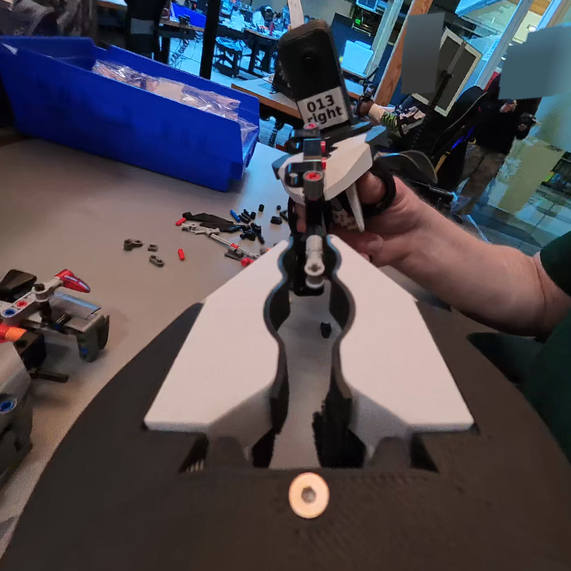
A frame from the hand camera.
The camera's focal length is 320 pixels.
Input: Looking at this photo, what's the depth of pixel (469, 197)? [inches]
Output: 121.0 in
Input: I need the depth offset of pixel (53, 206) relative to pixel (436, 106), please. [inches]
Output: -47.9 in
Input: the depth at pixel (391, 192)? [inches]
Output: 9.3 in
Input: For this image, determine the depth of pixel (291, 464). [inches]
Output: 8.2 in
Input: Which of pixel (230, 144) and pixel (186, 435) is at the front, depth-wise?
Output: pixel (186, 435)
